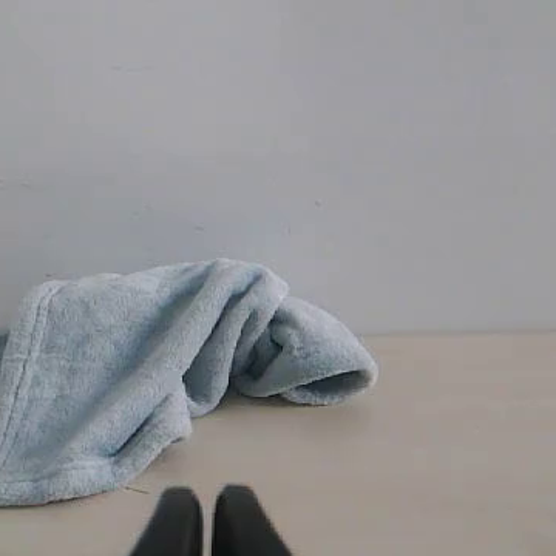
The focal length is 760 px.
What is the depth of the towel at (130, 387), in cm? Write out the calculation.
Real span ≈ 14.0 cm
Endpoints: (89, 279), (156, 455)
Apparent span = √((156 - 89)² + (455 - 279)²) = 188 px
Distance from the camera = focal length · real span / apparent span = 760 · 14.0 / 188 = 56.6 cm
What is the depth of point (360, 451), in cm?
51.1
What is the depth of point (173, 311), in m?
0.554
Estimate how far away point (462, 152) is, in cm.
61.2
